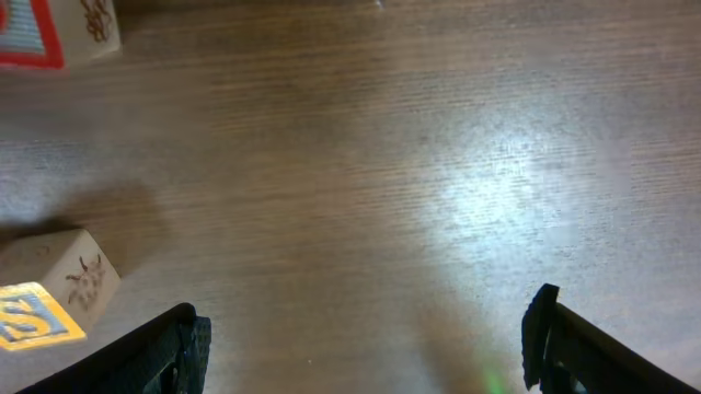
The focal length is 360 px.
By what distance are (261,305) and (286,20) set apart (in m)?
0.13

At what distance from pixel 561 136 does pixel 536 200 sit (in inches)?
1.26

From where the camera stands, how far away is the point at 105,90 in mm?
120

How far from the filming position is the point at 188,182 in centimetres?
14.1

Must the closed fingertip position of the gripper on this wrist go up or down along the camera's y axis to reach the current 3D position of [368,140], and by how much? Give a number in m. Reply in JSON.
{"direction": "up", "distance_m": 0.057}

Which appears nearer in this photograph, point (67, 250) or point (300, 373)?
point (67, 250)

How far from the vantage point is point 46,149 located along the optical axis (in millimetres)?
128

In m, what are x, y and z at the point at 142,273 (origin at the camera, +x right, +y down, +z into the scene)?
(-0.094, 0.035, 0.162)

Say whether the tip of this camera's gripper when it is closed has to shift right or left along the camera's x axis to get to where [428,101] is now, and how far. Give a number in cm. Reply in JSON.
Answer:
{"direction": "right", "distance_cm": 3.1}

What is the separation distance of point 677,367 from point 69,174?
38.6cm

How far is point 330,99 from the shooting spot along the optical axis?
0.426 feet

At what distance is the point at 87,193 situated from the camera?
13.8cm

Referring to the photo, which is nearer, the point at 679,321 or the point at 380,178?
the point at 380,178

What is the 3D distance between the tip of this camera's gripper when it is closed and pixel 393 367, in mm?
146

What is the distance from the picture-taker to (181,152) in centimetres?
13.4

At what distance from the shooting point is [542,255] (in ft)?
0.60

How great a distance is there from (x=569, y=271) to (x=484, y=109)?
0.11 meters

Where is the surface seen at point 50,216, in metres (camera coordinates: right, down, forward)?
(-0.120, 0.008, 0.142)

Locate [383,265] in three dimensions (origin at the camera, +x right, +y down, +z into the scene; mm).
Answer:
(18, 34, 175)

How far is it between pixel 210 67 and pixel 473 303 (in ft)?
0.57

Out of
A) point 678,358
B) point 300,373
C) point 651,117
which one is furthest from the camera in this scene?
point 678,358

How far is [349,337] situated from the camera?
20.0 centimetres

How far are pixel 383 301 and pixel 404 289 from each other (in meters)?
0.01

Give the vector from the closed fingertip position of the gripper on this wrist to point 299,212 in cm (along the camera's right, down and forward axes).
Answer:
(-2.0, -2.7, 5.9)

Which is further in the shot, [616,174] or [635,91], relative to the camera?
[616,174]

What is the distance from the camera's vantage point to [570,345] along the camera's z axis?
74mm

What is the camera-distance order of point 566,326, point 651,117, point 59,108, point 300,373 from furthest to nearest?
point 300,373 → point 651,117 → point 59,108 → point 566,326
